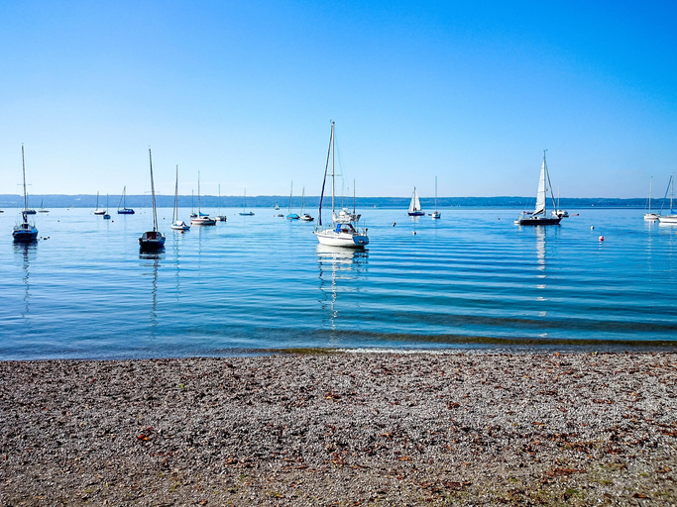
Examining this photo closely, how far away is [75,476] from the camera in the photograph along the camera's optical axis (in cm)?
696

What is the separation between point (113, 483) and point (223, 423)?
220 centimetres

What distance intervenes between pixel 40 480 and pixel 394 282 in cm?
2587

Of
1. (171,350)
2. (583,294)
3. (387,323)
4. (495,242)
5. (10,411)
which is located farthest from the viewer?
(495,242)

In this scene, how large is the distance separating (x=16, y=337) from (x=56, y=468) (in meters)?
12.9

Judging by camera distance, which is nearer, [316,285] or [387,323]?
[387,323]

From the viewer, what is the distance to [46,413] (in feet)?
30.5

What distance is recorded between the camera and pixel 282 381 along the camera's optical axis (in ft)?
37.3

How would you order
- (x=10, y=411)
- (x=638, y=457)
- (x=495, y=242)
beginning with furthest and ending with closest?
(x=495, y=242) > (x=10, y=411) > (x=638, y=457)

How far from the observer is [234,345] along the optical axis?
16813 mm

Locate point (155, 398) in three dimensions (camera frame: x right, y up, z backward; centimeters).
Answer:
(-348, -276, -1017)

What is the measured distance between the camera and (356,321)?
20815mm

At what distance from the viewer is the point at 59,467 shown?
23.7 ft

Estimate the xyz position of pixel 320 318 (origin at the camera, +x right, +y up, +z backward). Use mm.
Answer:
(-710, -2584, -21340)

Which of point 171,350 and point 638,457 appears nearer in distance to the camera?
point 638,457

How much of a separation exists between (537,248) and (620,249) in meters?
8.42

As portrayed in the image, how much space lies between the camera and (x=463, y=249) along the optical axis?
56.8 metres

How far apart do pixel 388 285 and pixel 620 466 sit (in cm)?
2341

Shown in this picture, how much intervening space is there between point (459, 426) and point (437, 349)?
7784 mm

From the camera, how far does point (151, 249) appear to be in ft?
178

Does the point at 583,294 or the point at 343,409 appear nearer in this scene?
the point at 343,409

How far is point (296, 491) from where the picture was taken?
6571 millimetres

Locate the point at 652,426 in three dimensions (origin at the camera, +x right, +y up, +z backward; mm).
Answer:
(4999, -2754, -8570)
